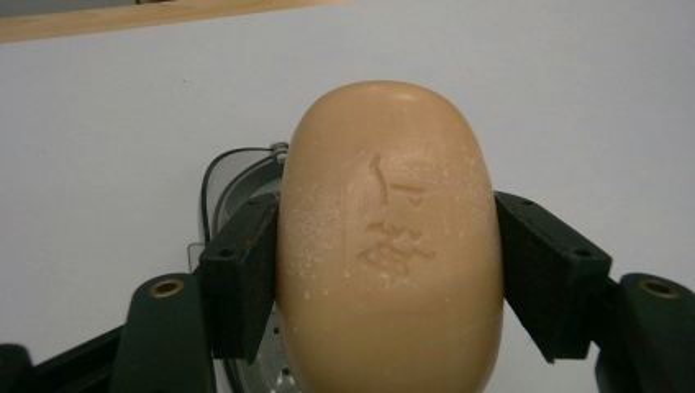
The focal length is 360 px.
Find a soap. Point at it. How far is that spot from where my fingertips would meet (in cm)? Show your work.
Where the fingertips would meet: at (378, 220), depth ≈ 11.4 cm
Soap: at (389, 266), depth ≈ 7.2 cm
Ahead = object depth − fingertip depth = 7.2 − 11.4 = -4.2 cm
Right of the fingertips ≈ -0.1 cm
Down from the fingertips ≈ 0.6 cm
Total distance = √(ahead² + right² + down²) = √((-4.2)² + (-0.1)² + 0.6²) = 4.2 cm
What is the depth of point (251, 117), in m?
0.250
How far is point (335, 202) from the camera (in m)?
0.077
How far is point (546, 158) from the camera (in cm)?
24.8
